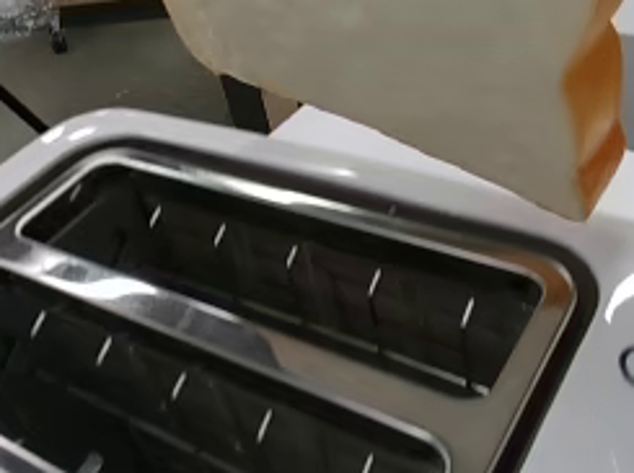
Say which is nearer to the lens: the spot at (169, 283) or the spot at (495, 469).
spot at (495, 469)
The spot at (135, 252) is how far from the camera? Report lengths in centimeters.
25.0
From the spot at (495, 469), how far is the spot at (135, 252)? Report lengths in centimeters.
14.7
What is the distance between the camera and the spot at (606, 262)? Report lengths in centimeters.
16.9
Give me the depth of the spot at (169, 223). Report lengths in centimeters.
23.9
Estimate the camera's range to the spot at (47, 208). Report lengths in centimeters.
22.5
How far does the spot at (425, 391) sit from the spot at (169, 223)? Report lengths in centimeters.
11.3
